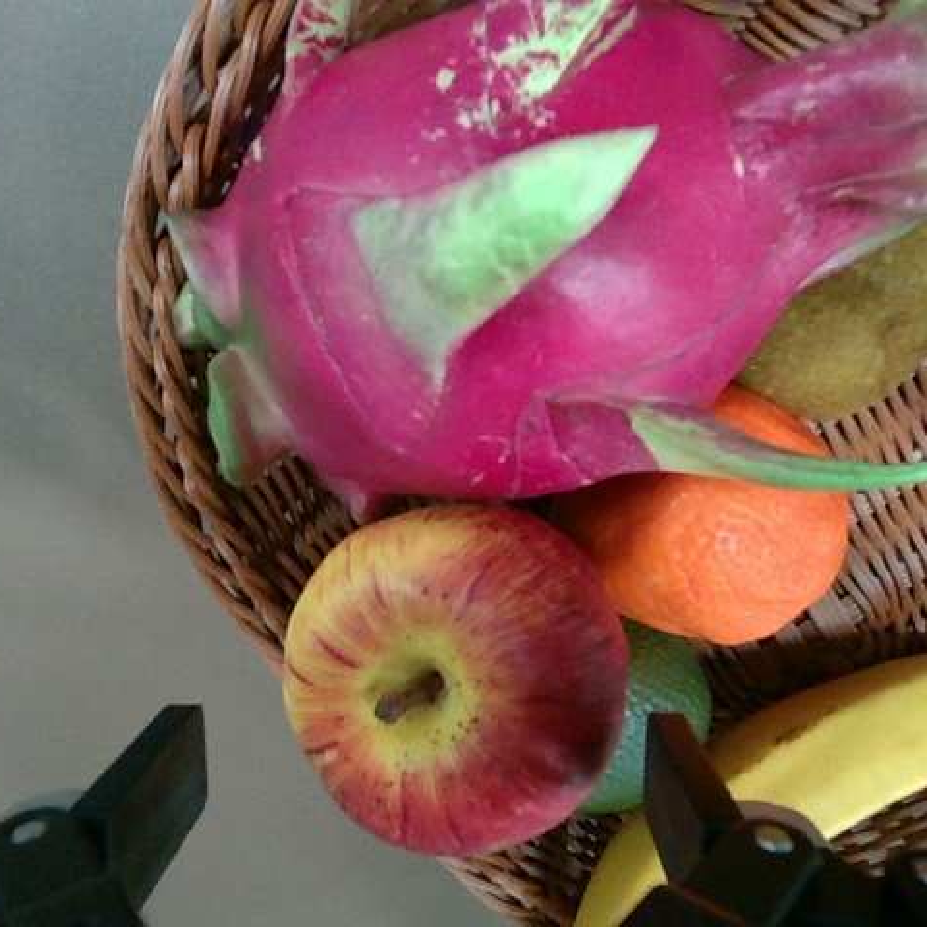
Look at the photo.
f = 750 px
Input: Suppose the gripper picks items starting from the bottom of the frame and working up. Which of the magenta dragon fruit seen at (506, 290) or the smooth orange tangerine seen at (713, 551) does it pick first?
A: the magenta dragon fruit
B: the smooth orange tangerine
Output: B
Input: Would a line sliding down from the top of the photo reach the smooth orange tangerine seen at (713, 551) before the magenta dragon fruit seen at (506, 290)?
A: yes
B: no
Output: B
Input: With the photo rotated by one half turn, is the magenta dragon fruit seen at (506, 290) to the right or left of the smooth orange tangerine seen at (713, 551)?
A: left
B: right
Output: B
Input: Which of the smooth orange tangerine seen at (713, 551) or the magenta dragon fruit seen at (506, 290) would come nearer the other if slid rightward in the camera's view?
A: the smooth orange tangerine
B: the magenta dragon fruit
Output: B
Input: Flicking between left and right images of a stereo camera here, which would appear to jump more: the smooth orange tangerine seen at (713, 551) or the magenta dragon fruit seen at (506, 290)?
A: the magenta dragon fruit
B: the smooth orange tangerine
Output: A
